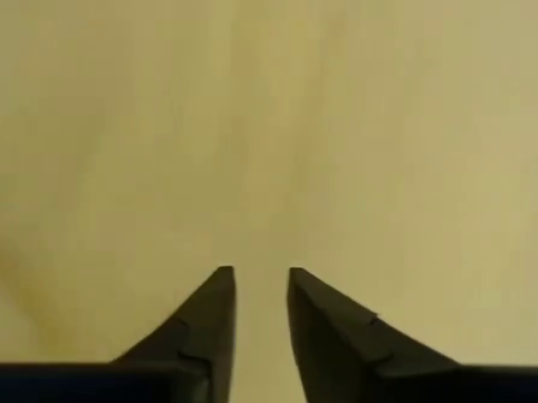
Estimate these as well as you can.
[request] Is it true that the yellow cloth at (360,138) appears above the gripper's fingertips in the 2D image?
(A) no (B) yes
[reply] (B) yes
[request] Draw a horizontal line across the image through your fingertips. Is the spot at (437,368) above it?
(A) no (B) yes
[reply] (A) no
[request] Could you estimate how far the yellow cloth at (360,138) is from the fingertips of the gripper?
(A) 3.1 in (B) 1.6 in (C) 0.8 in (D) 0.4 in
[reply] (A) 3.1 in
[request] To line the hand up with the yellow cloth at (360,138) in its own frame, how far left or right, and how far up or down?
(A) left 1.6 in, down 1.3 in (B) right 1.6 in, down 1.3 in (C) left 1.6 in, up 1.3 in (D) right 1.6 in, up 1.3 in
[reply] (D) right 1.6 in, up 1.3 in
